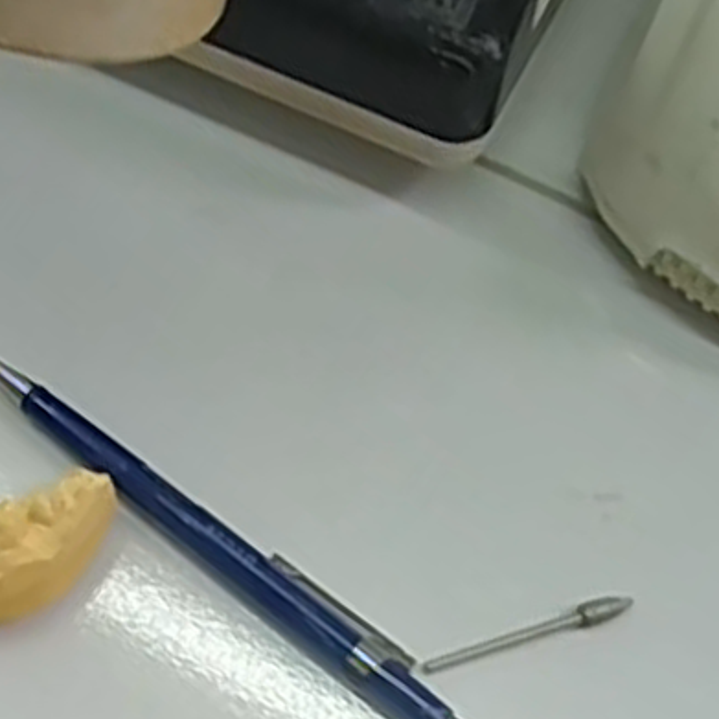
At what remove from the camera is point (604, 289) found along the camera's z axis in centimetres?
29.5

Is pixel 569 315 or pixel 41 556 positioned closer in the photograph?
pixel 41 556

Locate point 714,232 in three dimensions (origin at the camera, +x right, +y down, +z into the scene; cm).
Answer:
(7.5, -2.7, 27.2)

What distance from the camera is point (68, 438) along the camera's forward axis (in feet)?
0.87

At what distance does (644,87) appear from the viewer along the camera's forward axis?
0.28 m

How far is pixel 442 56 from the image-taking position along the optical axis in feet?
0.86

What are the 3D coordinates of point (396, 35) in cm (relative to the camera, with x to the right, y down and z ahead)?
(0.7, -6.7, 26.3)

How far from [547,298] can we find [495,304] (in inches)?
0.48

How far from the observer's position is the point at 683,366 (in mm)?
287

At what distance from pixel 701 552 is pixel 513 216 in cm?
9.1

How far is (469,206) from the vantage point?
0.996ft

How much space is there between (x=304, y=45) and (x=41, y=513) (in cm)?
11.3

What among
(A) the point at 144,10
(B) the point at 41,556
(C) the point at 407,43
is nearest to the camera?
(A) the point at 144,10

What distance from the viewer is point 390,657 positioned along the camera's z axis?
0.25 meters

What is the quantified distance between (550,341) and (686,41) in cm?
7.0

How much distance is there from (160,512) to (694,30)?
0.15m

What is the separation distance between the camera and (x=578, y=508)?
0.891ft

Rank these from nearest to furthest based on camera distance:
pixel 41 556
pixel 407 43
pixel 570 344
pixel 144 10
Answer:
pixel 144 10, pixel 41 556, pixel 407 43, pixel 570 344

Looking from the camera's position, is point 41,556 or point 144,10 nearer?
point 144,10

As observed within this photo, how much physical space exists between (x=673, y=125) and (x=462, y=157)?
0.154 feet

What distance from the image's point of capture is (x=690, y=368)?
0.29m

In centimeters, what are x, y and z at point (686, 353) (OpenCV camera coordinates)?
(7.4, -0.1, 28.8)
